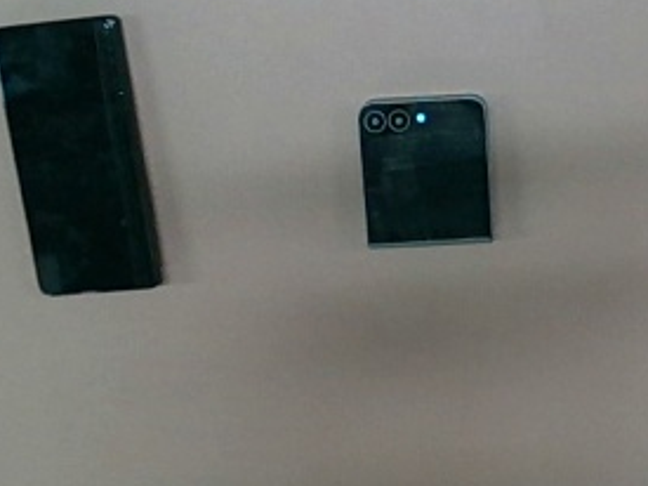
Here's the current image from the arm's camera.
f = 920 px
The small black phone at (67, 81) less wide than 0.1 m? Yes
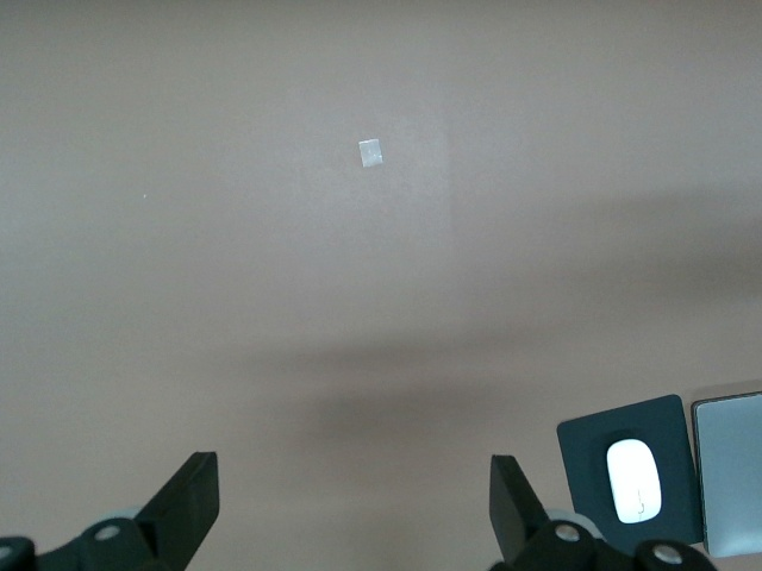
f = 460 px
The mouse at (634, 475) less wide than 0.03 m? No
